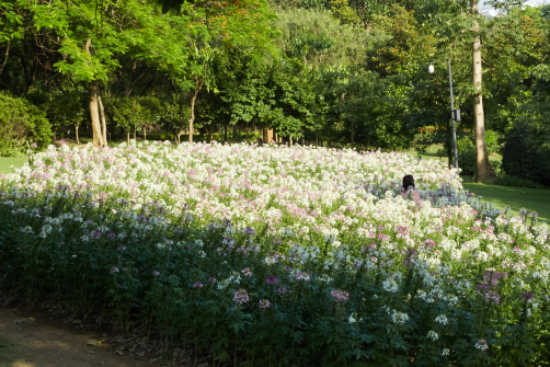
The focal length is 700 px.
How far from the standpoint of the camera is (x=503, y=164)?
1375 inches

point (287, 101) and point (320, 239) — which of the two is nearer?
point (320, 239)

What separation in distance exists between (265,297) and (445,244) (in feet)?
10.8

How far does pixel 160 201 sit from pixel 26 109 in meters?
16.7

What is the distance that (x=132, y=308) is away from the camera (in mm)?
8221

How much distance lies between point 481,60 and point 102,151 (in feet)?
75.7

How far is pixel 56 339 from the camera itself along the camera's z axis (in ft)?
25.5

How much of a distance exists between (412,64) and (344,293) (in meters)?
32.9

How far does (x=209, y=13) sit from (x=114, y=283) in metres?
17.9

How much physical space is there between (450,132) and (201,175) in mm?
23733

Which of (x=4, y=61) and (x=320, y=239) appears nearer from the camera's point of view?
(x=320, y=239)

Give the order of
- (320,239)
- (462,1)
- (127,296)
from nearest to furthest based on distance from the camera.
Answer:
1. (127,296)
2. (320,239)
3. (462,1)

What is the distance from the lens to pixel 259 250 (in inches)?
319

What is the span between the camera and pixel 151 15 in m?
22.8

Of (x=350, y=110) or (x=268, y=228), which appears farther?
(x=350, y=110)

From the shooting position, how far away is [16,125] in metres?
25.9

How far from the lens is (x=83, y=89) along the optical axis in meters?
33.3

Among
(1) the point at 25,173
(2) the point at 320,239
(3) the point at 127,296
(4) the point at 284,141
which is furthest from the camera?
(4) the point at 284,141

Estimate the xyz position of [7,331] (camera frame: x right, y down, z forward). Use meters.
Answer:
(-2.71, 1.51, 7.85)

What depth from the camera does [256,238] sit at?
9.15 meters

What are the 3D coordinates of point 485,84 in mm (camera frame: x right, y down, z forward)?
(11561, -5397, 37133)

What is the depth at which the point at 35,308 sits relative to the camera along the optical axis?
8.77m

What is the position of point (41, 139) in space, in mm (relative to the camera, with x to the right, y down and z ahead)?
(-8254, -1624, 26646)
